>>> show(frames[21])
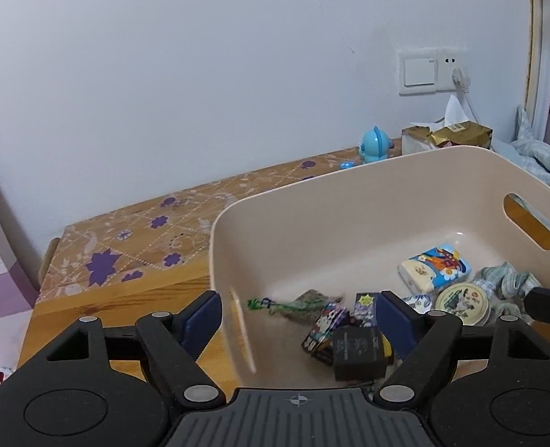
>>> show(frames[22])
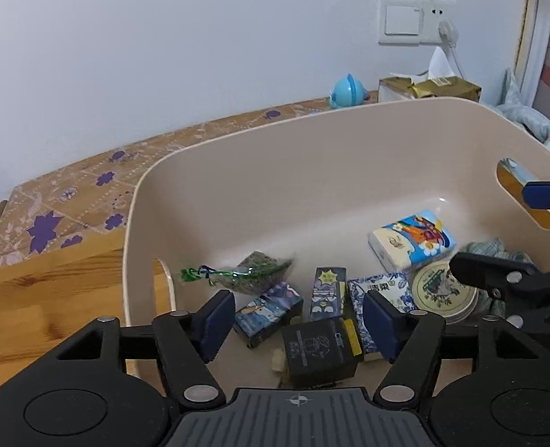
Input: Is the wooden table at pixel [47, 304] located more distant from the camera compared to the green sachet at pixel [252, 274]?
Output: yes
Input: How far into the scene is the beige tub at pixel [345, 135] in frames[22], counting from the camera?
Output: Approximately 25.9 centimeters.
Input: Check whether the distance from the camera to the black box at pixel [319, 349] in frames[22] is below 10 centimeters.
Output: no
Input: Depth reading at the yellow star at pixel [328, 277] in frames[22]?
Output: It's roughly 25.1 centimeters from the lens.
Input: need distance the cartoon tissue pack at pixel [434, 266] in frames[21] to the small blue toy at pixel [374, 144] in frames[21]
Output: 24.7 centimeters
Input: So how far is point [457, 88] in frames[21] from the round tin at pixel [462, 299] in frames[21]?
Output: roughly 49.9 centimeters
